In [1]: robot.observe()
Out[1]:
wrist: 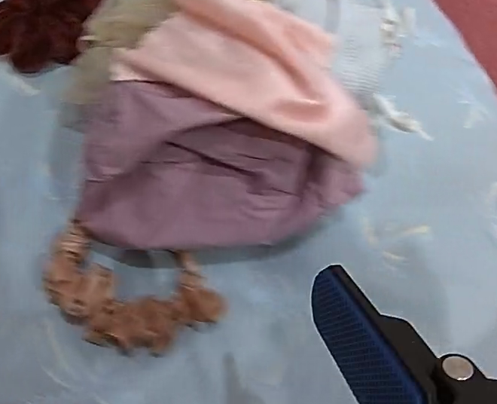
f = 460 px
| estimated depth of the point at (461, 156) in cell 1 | 29.9 centimetres |
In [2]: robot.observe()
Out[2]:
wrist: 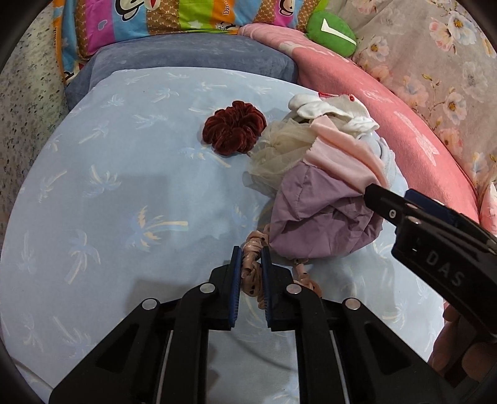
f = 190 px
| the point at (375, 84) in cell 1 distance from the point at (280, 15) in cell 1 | 6.2 centimetres |
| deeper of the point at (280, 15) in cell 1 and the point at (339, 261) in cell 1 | the point at (339, 261) in cell 1 |
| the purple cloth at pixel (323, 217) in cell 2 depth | 13.6 centimetres |
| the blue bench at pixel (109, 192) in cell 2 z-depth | 14.8 centimetres |
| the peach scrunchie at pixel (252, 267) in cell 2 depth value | 11.4 centimetres |
